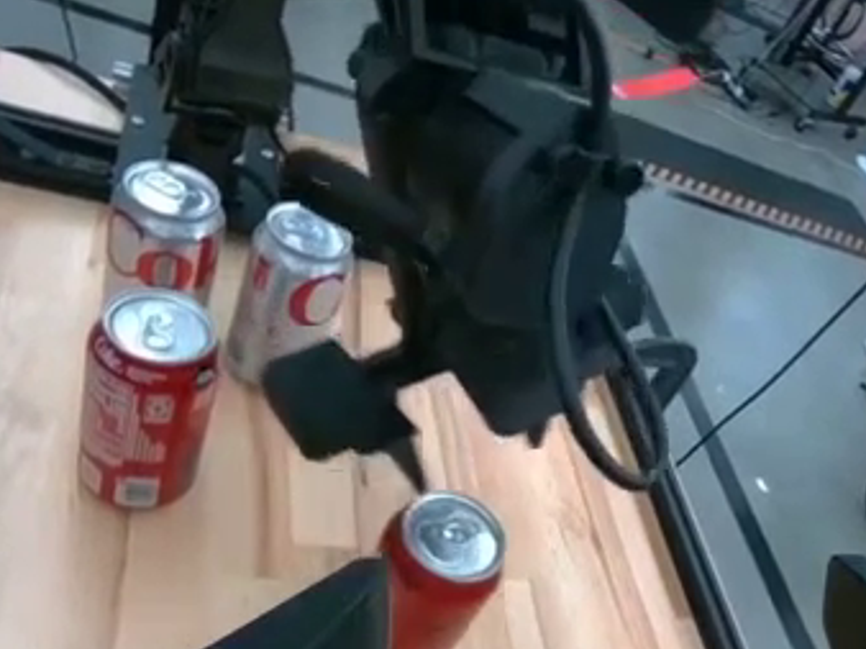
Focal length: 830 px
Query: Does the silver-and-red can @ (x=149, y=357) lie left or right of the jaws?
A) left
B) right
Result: A) left
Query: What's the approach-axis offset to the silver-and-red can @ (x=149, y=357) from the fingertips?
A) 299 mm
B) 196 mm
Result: A) 299 mm
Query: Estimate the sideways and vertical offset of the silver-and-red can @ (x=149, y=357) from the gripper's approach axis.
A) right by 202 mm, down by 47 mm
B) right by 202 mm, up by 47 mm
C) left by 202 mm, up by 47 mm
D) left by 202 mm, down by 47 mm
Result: D) left by 202 mm, down by 47 mm
